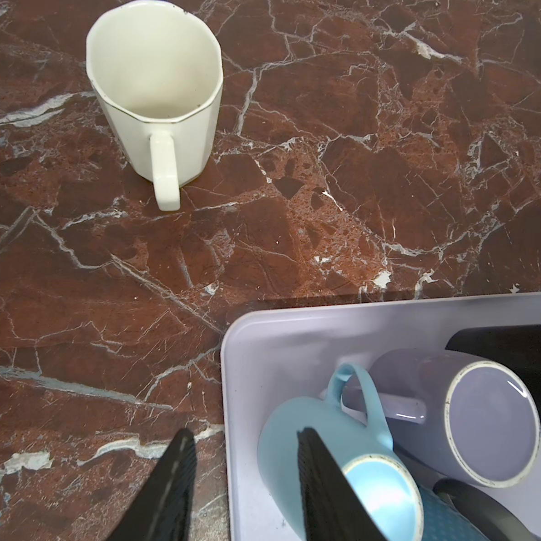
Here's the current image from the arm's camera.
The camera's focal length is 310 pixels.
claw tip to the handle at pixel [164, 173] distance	15.2 cm
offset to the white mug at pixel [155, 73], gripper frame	left 6.9 cm, up 11.1 cm, forward 22.3 cm
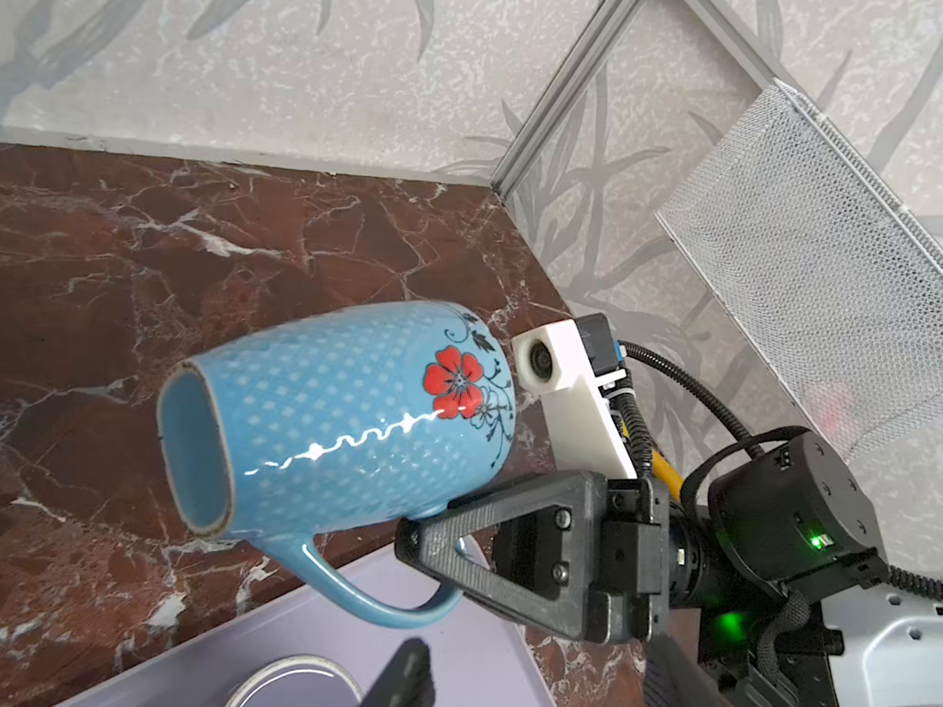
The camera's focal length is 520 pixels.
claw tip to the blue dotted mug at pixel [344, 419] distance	9.5 cm
